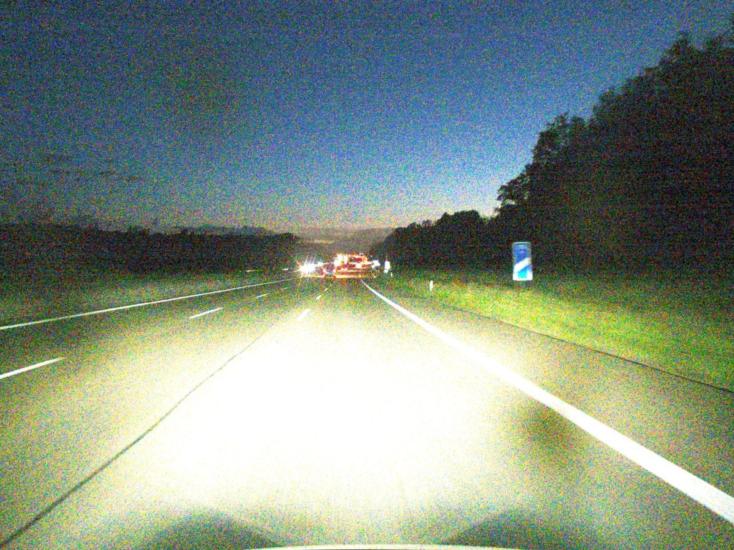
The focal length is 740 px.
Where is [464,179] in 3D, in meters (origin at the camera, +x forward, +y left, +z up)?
(30.95, -4.09, 3.81)

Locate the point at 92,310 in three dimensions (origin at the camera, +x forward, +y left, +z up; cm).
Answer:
(2562, 953, -119)

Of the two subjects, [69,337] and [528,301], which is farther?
[528,301]

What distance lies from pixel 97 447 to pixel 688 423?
5859 millimetres

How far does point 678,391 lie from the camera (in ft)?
32.8

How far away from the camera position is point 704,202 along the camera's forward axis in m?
34.1

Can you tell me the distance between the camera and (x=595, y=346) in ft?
54.3

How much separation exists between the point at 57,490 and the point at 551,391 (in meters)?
6.64

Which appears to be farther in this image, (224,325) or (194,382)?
(224,325)

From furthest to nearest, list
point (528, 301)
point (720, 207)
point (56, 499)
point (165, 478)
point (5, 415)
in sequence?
1. point (720, 207)
2. point (528, 301)
3. point (5, 415)
4. point (165, 478)
5. point (56, 499)

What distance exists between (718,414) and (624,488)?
362 centimetres

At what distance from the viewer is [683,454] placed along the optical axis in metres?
6.44

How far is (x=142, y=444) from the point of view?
6.45 m

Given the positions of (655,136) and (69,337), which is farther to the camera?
(655,136)

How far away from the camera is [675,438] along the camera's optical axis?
280 inches

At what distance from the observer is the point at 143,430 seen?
23.0 ft

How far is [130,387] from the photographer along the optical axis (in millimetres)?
9565

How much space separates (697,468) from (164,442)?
444cm

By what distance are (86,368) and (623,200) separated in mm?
33632

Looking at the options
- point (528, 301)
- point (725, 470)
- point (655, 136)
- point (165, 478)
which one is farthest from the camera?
point (655, 136)

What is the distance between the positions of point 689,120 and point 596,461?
5613 cm

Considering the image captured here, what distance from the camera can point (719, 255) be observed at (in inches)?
973

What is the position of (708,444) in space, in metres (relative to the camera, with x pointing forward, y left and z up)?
(6.85, -3.13, -1.48)
